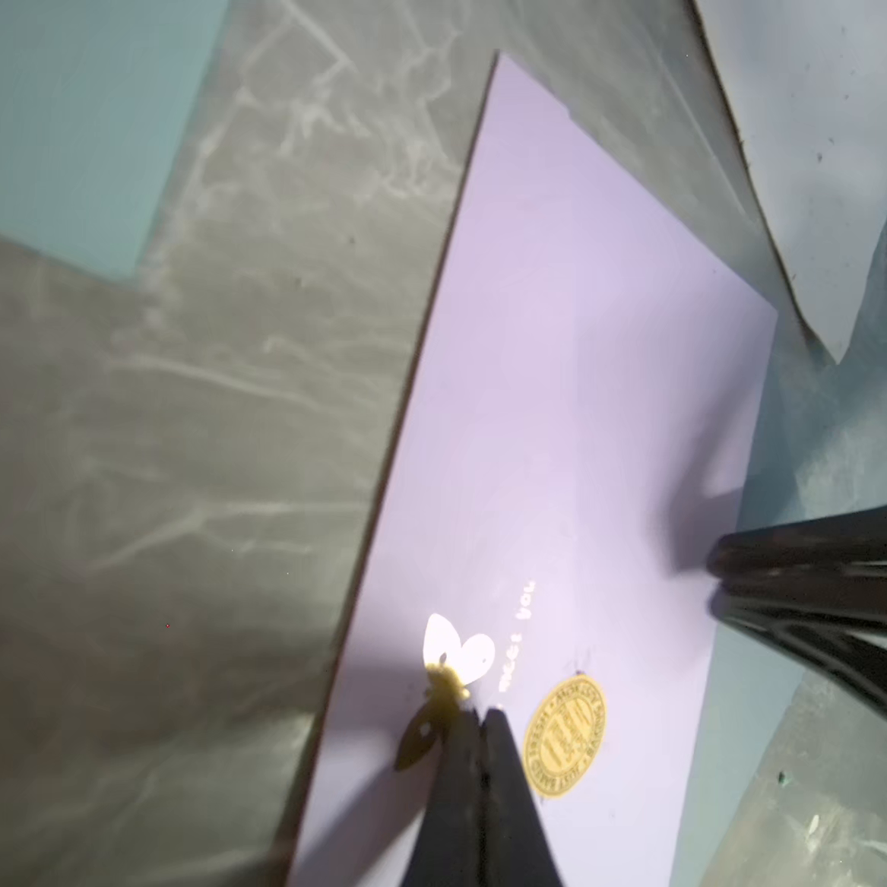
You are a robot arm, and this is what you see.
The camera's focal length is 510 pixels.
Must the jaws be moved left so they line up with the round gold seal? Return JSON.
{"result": false}
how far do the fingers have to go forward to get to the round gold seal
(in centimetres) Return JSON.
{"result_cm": 1.5}
